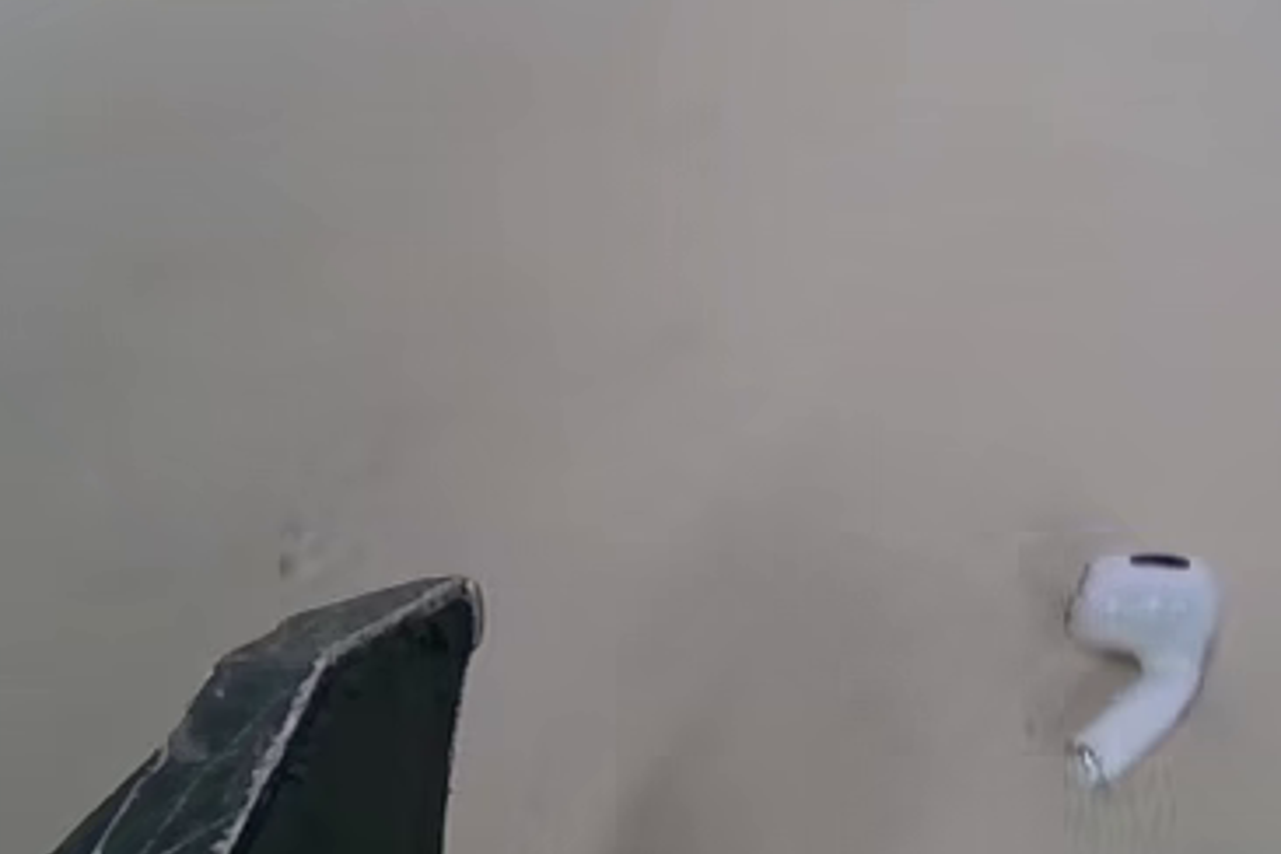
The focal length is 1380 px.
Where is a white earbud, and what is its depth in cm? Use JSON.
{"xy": [1146, 607], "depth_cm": 14.8}
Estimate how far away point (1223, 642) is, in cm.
14.9
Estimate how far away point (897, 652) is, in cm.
14.4
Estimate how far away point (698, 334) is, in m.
0.168
